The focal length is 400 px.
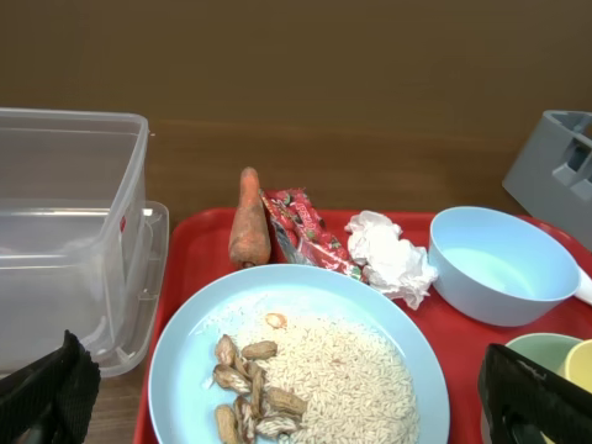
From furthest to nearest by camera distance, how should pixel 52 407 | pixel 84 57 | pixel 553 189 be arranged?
1. pixel 84 57
2. pixel 553 189
3. pixel 52 407

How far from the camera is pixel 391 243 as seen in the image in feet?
1.172

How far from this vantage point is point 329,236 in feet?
1.208

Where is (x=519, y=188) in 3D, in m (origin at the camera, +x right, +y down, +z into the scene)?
(0.273, -0.042, 0.492)

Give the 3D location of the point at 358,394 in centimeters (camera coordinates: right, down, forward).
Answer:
(3.9, 10.8, 25.2)

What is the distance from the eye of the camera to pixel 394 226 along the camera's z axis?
0.386 m

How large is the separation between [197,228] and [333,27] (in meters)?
0.346

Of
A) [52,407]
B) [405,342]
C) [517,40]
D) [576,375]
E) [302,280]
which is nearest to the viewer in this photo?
[52,407]

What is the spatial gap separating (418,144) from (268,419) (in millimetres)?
473

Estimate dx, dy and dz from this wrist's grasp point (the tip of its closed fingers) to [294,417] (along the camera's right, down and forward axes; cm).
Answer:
(0.2, 8.1, 13.9)

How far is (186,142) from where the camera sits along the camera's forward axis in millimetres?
514

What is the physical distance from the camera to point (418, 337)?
0.923 ft

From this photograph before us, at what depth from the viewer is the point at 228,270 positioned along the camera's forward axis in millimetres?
335

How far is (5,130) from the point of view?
1.040ft

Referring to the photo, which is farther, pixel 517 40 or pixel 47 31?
pixel 517 40

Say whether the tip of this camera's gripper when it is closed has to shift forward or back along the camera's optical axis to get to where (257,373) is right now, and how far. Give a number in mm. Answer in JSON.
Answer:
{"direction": "forward", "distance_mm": 156}

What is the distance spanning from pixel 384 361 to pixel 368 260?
0.094m

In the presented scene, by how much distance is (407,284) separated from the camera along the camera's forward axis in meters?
0.325

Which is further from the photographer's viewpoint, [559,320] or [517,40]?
[517,40]

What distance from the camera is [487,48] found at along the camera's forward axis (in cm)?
58.2

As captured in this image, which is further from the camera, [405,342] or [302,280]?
[302,280]

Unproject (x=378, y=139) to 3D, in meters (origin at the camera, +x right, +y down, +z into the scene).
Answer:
(0.120, -0.120, 0.590)

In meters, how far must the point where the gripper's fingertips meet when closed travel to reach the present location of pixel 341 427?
0.166

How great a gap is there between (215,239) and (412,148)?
0.346 metres

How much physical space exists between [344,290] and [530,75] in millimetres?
525

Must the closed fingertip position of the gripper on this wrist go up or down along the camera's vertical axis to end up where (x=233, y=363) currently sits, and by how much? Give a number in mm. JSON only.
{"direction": "down", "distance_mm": 57}

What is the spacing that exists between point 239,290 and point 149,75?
38.0 cm
